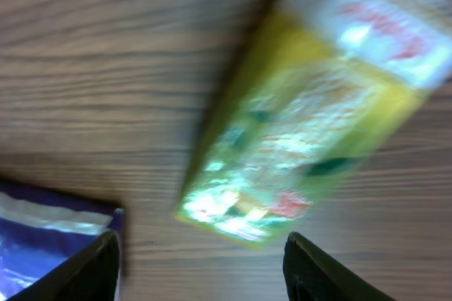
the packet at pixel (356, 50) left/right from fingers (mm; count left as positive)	-51
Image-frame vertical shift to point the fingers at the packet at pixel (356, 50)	up
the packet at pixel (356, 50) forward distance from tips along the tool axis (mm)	23
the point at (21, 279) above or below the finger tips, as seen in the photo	below
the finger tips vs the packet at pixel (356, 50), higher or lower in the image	lower
